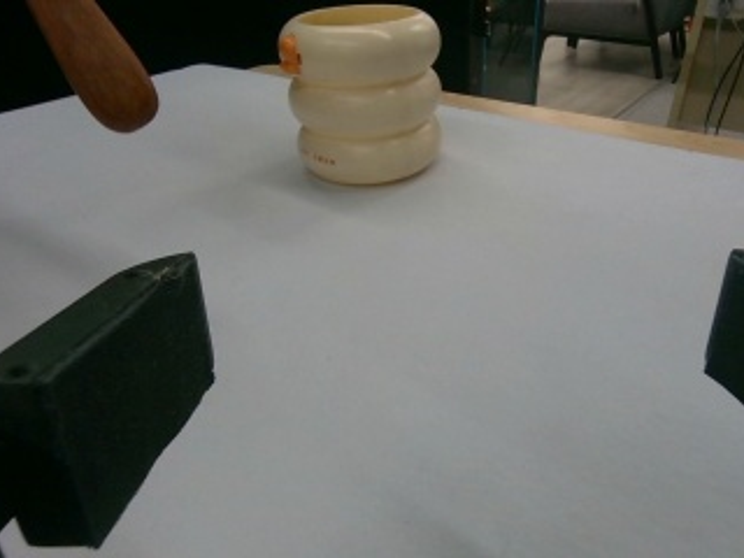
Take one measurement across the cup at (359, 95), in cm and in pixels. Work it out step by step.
Actual size ≈ 9.7 cm
Edge pixels: (289, 95), (440, 95)
Size in the image = 440 - 289 = 151 px
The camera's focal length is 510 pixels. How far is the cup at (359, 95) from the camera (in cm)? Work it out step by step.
Distance from the camera = focal length · actual size / size in the image = 510 · 9.7 / 151 = 32.8 cm
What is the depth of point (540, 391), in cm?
19.2
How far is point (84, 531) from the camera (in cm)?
5.9
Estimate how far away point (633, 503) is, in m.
0.154
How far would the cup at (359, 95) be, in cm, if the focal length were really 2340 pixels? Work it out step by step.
Distance from the camera = focal length · actual size / size in the image = 2340 · 9.7 / 151 = 150.3 cm
